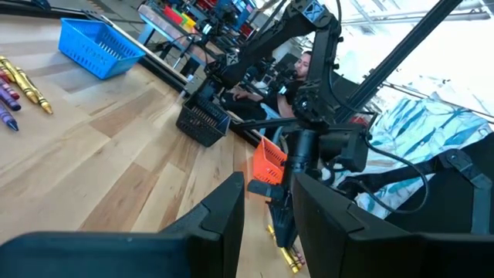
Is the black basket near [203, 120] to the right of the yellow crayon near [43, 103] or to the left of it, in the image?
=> Right
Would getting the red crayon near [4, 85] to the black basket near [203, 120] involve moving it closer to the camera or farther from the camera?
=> Farther
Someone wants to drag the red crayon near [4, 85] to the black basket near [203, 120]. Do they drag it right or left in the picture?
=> Right
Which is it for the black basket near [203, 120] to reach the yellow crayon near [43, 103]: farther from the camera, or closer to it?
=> Closer
